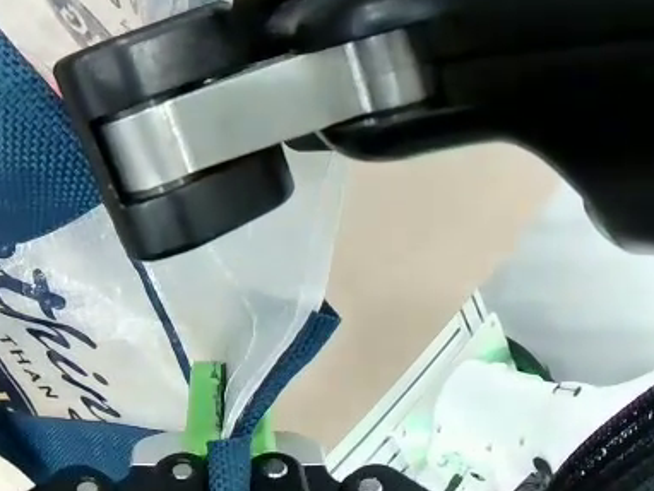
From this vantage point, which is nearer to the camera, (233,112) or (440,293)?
(233,112)

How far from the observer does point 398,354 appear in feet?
1.784

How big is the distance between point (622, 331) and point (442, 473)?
0.943 m

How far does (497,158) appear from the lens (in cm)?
64.3

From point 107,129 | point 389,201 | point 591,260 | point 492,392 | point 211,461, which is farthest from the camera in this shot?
point 591,260

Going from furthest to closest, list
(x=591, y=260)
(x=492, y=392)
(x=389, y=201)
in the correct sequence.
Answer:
(x=591, y=260)
(x=492, y=392)
(x=389, y=201)

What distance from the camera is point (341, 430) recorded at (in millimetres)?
501

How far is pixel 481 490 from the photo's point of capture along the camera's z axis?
791 mm

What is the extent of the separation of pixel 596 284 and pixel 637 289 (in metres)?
0.109

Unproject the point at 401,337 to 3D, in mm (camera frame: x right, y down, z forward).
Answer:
(67, 82, 546)

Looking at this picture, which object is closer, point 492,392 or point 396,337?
point 396,337

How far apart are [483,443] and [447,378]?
11.1 cm

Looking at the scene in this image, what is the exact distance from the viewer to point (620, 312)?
145.3 centimetres

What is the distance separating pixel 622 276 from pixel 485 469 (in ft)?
2.794

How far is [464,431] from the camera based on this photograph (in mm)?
746

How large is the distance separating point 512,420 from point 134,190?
2.351 ft

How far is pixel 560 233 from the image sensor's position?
4.703 ft

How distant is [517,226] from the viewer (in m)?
0.666

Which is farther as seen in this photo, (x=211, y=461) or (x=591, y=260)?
(x=591, y=260)

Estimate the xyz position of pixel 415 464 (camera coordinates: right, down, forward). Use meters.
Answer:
(0.119, 0.284, 0.768)

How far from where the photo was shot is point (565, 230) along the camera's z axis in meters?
1.417

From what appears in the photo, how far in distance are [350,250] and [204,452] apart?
400 mm

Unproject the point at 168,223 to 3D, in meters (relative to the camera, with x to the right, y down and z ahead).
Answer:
(-0.016, -0.002, 0.061)
